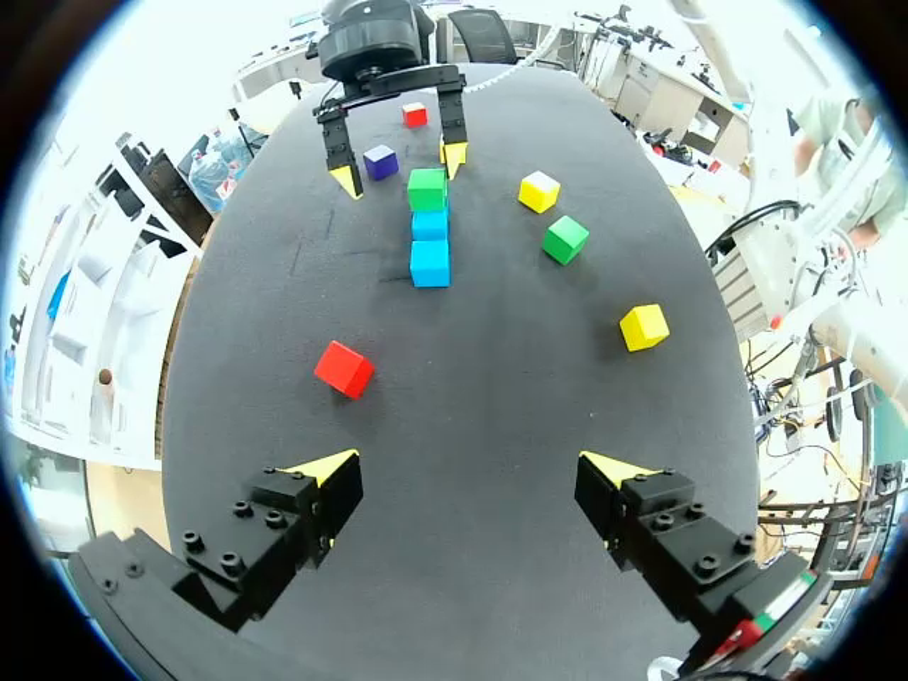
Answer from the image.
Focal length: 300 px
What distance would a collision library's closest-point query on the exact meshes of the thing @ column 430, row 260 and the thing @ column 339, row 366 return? roughly 7.6 cm
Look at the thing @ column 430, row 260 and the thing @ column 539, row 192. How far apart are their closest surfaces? roughly 11.1 cm
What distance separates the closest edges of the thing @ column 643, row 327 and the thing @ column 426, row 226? roughly 17.2 cm
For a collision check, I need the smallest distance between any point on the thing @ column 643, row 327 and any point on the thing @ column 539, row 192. roughly 13.8 cm
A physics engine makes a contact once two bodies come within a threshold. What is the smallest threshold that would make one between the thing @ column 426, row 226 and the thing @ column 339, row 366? roughly 11.4 cm
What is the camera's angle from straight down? roughly 21 deg
